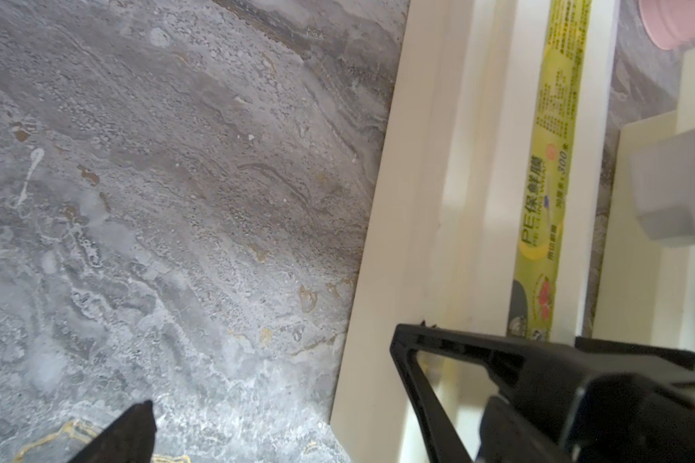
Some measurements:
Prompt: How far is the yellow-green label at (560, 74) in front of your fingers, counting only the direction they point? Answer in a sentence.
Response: Counting only the direction the gripper points, the yellow-green label at (560, 74) is ahead of the jaw tips by 12.1 centimeters.

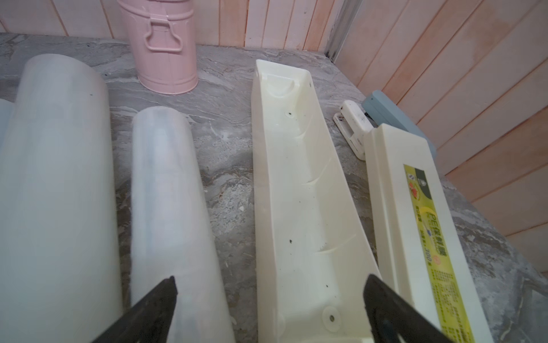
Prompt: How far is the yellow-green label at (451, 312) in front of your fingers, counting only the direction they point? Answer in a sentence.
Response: Counting only the direction the gripper points, the yellow-green label at (451, 312) is ahead of the jaw tips by 3.3 centimeters.

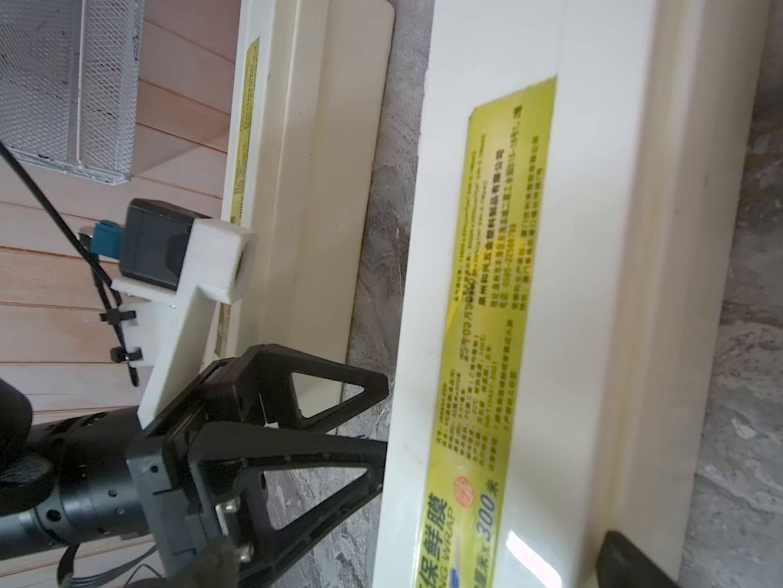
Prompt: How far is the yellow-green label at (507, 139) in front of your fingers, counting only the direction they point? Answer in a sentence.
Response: Counting only the direction the gripper points, the yellow-green label at (507, 139) is ahead of the jaw tips by 5.6 centimeters.

